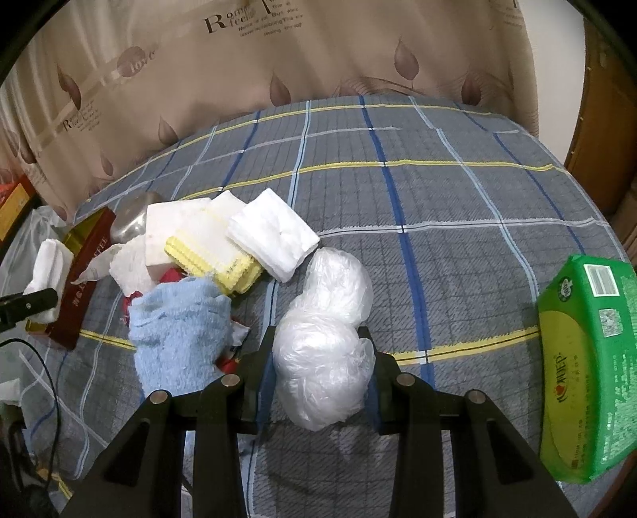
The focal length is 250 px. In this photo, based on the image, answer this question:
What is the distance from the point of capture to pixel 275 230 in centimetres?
17.6

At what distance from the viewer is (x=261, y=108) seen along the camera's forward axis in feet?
1.41

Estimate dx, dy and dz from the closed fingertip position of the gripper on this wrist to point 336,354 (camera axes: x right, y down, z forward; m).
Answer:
(0.006, -0.004, -0.039)

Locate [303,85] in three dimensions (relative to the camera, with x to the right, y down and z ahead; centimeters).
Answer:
(-2.7, -36.9, 38.6)

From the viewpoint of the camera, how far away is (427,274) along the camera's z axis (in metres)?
0.17

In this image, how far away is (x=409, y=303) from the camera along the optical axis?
6.13 inches

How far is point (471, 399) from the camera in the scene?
0.204 feet

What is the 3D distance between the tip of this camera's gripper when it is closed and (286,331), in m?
0.04

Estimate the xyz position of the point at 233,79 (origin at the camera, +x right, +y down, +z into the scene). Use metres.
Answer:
(-0.171, -0.391, 0.366)

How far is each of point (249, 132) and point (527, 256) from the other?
1.521ft

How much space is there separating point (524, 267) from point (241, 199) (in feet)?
0.98

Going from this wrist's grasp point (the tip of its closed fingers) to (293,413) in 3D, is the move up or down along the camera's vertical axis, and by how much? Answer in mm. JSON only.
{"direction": "down", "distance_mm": 24}

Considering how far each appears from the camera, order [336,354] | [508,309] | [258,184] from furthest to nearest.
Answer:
1. [258,184]
2. [508,309]
3. [336,354]

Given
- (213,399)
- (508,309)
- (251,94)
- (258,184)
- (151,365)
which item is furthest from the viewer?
(251,94)

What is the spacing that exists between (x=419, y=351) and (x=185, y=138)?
0.62 m

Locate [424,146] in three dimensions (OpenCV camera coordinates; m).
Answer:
(0.144, -0.168, 0.276)

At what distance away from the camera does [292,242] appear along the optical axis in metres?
0.18

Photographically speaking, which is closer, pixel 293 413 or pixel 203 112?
pixel 293 413

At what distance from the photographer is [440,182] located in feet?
0.74

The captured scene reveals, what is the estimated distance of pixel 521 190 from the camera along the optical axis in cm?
19.9

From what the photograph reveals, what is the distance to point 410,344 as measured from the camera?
0.457 ft

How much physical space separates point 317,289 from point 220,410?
66mm

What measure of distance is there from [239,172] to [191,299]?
24.6 cm

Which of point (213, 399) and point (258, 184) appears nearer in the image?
point (213, 399)

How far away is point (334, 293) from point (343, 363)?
3.2 cm

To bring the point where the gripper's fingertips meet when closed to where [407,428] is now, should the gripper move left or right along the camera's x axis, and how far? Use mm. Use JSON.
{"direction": "right", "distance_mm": 24}

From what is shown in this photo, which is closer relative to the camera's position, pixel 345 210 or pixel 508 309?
pixel 508 309
